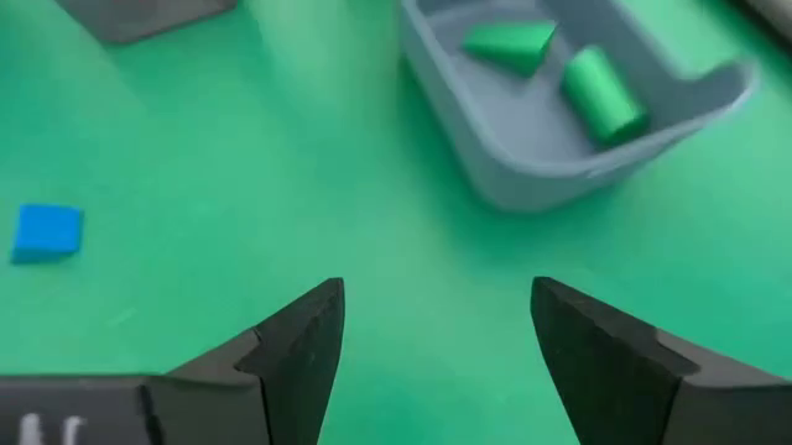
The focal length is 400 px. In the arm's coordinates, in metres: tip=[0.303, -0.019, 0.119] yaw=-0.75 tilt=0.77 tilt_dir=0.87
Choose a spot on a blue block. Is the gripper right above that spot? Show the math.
Blue block: pixel (51, 223)
Going straight down, the gripper lands at: (427, 344)
Gap right in the image ≈ -0.221 m
Gap up in the image ≈ 0.067 m
Image right, in the arm's axes = (cos(yaw), sin(yaw)) = (cos(-0.75), sin(-0.75)) = (0.732, -0.682)
Image up, in the arm's axes = (-sin(yaw), cos(yaw)) = (0.682, 0.732)
Move = gap right × image right + gap up × image up = -0.221 × (0.732, -0.682) + 0.067 × (0.682, 0.732) = (-0.116, 0.200) m
Goal = tip + move = (0.303, -0.019) + (-0.116, 0.200) = (0.187, 0.181) m
Length of the move = √((-0.116)² + 0.200²) = 0.231 m
Lined up (within 0.02 m)? 0.231 ≥ 0.02, so no
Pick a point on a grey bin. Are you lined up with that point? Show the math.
Grey bin: pixel (490, 103)
Going straight down, the gripper lands at: (427, 344)
Gap right in the image ≈ 0.047 m
Gap up in the image ≈ 0.159 m
Image right, in the arm's axes = (cos(yaw), sin(yaw)) = (cos(-0.75), sin(-0.75)) = (0.732, -0.682)
Image up, in the arm's axes = (-sin(yaw), cos(yaw)) = (0.682, 0.732)
Move = gap right × image right + gap up × image up = 0.047 × (0.732, -0.682) + 0.159 × (0.682, 0.732) = (0.143, 0.084) m
Goal = tip + move = (0.303, -0.019) + (0.143, 0.084) = (0.446, 0.065) m
Length of the move = √(0.143² + 0.084²) = 0.166 m
Lined up (within 0.02 m)? 0.166 ≥ 0.02, so no
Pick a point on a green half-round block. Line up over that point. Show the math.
Green half-round block: pixel (507, 43)
Going straight down, the gripper lands at: (427, 344)
Gap right in the image ≈ 0.061 m
Gap up in the image ≈ 0.199 m
Image right, in the arm's axes = (cos(yaw), sin(yaw)) = (cos(-0.75), sin(-0.75)) = (0.732, -0.682)
Image up, in the arm's axes = (-sin(yaw), cos(yaw)) = (0.682, 0.732)
Move = gap right × image right + gap up × image up = 0.061 × (0.732, -0.682) + 0.199 × (0.682, 0.732) = (0.180, 0.104) m
Goal = tip + move = (0.303, -0.019) + (0.180, 0.104) = (0.483, 0.085) m
Length of the move = √(0.180² + 0.104²) = 0.208 m
Already lined up (within 0.02 m)? 0.208 ≥ 0.02, so no
